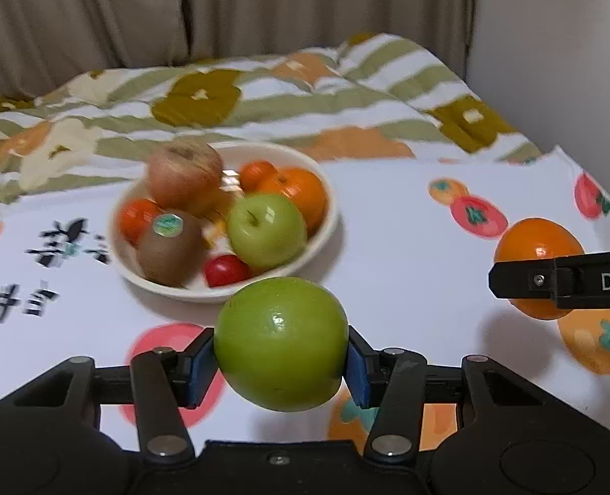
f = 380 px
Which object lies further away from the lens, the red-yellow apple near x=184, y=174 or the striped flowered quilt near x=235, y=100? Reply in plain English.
It would be the striped flowered quilt.
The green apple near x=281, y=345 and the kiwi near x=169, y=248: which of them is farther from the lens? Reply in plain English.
I'd go with the kiwi.
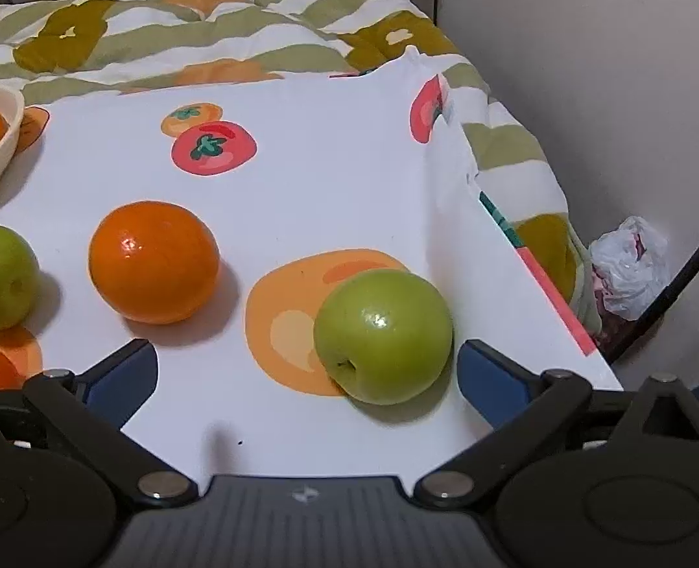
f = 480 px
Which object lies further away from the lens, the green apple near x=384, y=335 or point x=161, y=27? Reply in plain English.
It would be point x=161, y=27.
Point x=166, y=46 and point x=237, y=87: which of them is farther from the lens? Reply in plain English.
I'd go with point x=166, y=46.
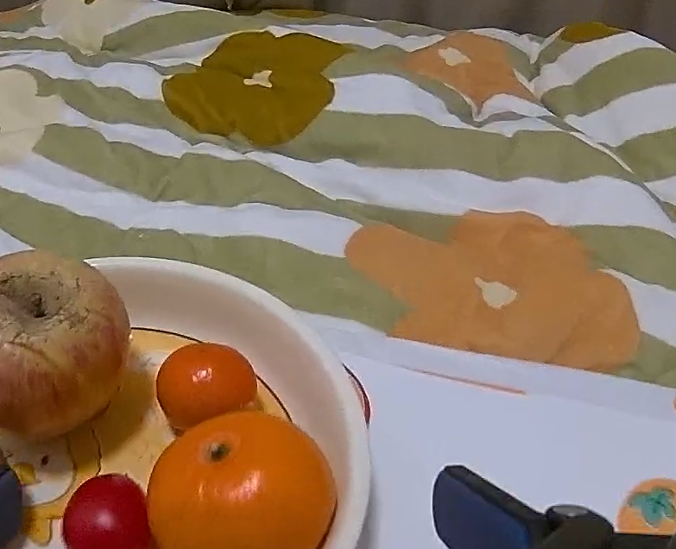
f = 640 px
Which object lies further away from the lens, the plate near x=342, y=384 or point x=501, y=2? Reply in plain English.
It would be point x=501, y=2.
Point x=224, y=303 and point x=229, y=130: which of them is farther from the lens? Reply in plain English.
I'd go with point x=229, y=130.
